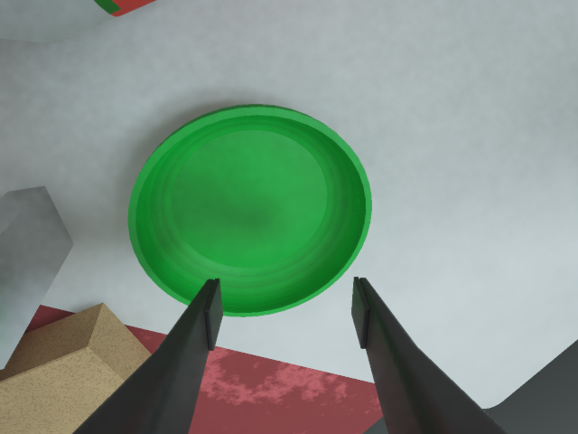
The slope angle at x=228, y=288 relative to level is 57 deg.
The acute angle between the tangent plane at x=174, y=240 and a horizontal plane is 38 deg.
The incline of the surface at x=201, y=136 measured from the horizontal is 41 deg.
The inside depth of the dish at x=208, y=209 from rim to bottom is 2 cm.
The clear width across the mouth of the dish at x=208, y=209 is 11 cm.
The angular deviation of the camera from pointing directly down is 33 deg.
